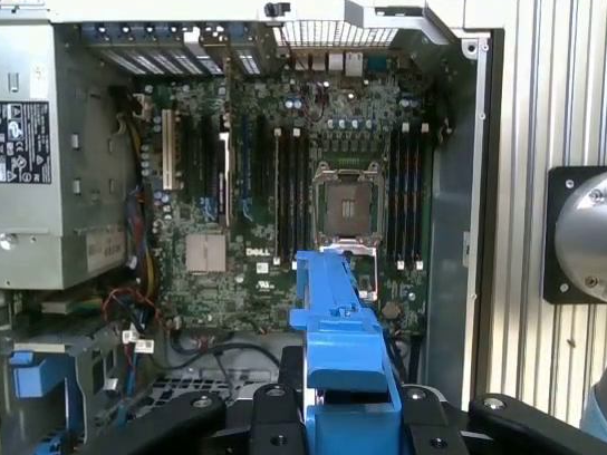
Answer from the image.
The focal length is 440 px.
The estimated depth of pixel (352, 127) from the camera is 48.4 cm.
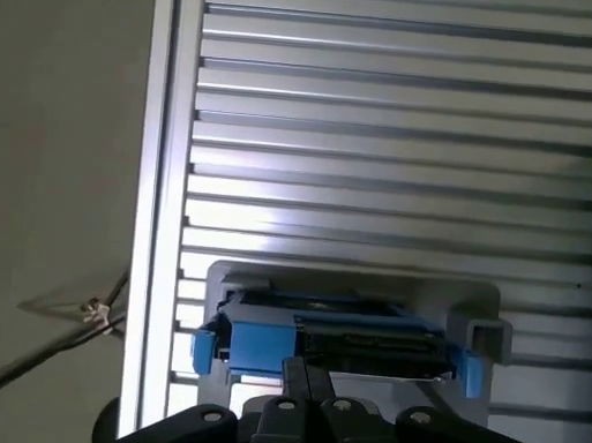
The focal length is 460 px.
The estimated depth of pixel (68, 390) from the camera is 111.1 cm.
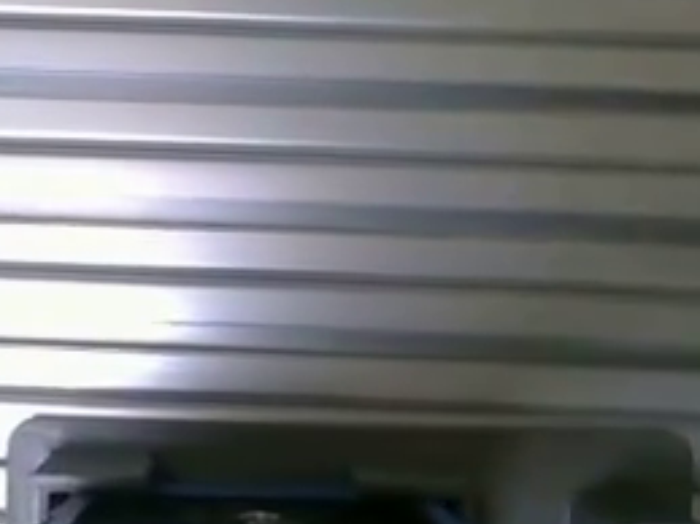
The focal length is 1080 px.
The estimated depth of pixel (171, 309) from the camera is 33.7 cm.
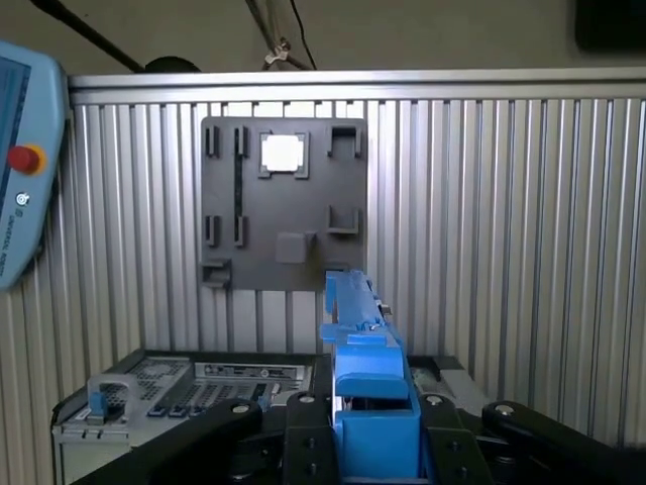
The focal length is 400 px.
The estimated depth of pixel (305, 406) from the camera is 10.9 cm.
